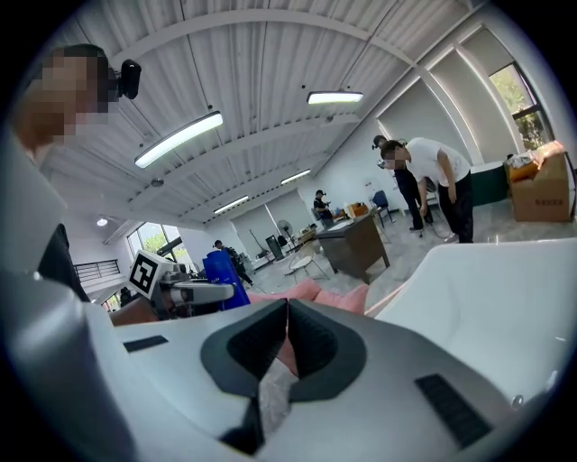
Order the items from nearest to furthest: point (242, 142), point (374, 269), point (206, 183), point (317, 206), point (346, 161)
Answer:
point (374, 269), point (242, 142), point (206, 183), point (317, 206), point (346, 161)

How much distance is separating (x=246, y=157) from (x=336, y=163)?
3.266 m

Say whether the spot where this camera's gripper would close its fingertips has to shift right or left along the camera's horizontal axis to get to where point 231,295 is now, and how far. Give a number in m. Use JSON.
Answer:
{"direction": "left", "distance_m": 0.090}

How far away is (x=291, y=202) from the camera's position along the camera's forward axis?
4937mm

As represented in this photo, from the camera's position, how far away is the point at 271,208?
481.3 centimetres

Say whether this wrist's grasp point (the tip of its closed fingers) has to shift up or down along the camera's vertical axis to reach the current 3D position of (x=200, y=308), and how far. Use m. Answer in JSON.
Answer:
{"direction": "down", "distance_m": 0.086}

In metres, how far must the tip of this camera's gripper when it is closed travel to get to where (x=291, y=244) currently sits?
4.952

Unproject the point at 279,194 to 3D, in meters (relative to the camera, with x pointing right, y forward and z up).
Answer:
(-0.449, 4.904, 1.384)

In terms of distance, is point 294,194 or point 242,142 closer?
point 242,142

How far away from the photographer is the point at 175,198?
253.9 centimetres

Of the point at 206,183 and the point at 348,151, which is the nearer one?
the point at 206,183

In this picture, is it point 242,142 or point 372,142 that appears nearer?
point 242,142

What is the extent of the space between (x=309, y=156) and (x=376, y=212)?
2.879 m

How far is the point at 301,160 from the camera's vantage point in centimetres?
424.4

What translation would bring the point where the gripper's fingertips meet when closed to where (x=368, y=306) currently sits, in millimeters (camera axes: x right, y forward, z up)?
(782, 1050, -697)

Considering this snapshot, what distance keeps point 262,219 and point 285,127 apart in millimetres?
3151

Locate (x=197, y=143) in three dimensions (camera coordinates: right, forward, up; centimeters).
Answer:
(-145.2, 164.4, 138.3)

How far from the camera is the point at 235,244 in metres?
4.784

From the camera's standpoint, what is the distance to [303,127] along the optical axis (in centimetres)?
232.5

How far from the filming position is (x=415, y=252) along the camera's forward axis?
1422mm

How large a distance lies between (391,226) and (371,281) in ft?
5.972

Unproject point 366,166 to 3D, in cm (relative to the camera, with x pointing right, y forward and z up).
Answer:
(220.5, 345.4, 191.4)

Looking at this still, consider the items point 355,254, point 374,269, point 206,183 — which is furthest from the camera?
point 206,183

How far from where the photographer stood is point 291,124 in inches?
89.16

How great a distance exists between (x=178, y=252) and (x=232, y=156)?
4.847 metres

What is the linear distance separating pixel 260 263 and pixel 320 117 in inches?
190.46

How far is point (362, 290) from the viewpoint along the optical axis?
0.637 metres
